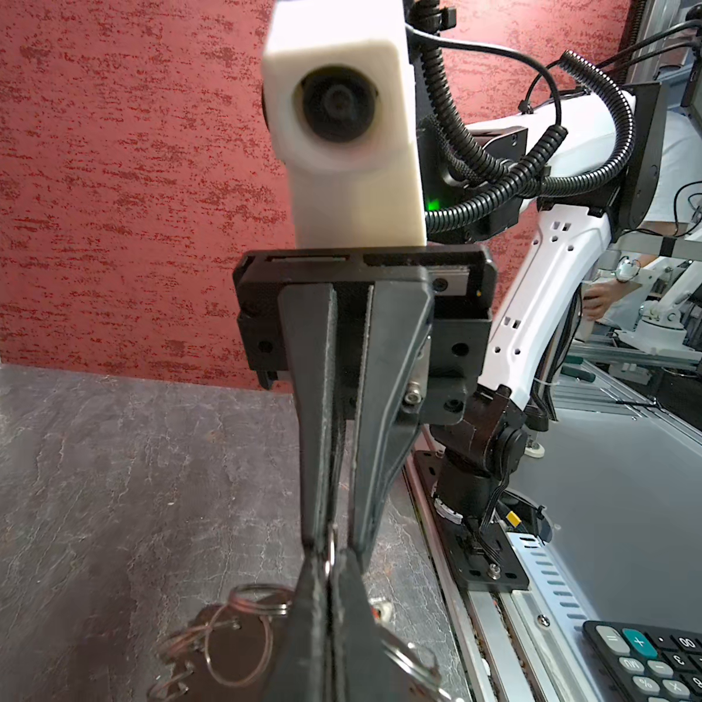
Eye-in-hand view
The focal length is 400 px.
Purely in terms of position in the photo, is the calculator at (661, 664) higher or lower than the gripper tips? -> Lower.
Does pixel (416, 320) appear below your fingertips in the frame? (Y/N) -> N.
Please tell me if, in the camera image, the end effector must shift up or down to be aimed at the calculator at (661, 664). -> Down.
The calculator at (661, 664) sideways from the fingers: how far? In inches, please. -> Right: 10.1 in.
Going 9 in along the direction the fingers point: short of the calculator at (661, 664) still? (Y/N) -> N.
